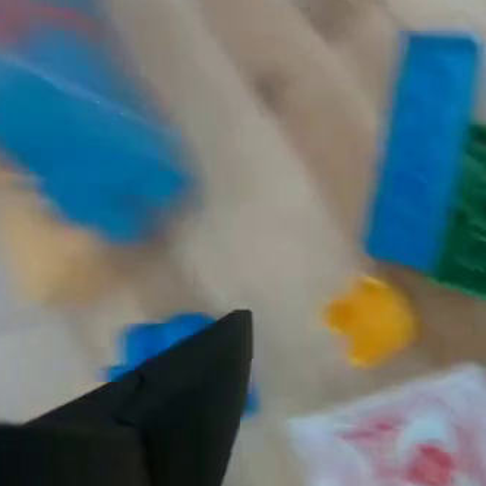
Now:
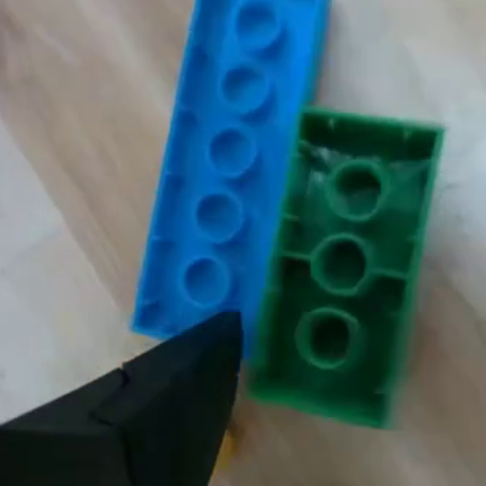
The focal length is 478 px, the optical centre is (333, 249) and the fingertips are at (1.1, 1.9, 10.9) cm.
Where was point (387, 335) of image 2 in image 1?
out of view
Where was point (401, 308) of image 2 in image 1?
out of view
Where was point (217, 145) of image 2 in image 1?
[412, 141]
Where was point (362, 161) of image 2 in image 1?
out of view
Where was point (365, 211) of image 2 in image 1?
out of view
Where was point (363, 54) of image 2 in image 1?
out of view
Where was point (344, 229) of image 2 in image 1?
out of view
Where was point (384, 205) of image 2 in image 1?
out of view
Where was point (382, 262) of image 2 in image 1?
out of view
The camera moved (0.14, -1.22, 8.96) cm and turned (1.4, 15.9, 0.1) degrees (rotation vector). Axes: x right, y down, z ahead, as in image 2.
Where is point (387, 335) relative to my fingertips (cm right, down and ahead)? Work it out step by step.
In image 1: out of view, so can't triangulate
Depth by eye ≈ 10.1 cm
Right of the camera = (x - centre x) × depth / focal length = (387 - 333) × 10.1 / 478 = 1.1 cm
Down from the camera = (y - centre y) × depth / focal length = (335 - 249) × 10.1 / 478 = 1.8 cm
Offset = (right, down, depth) - fingertips = (1.1, 1.8, 10.1) - (1.1, 1.9, 10.9) = (0.0, -0.1, -0.8) cm
Is that point where the fingertips would close? yes
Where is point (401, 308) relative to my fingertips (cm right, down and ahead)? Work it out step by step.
In image 1: out of view, so can't triangulate
Depth by eye ≈ 9.8 cm
Right of the camera = (x - centre x) × depth / focal length = (401 - 333) × 9.8 / 478 = 1.4 cm
Down from the camera = (y - centre y) × depth / focal length = (308 - 249) × 9.8 / 478 = 1.2 cm
Offset = (right, down, depth) - fingertips = (1.4, 1.2, 9.8) - (1.1, 1.9, 10.9) = (0.3, -0.7, -1.1) cm
Is that point where the fingertips would close? yes
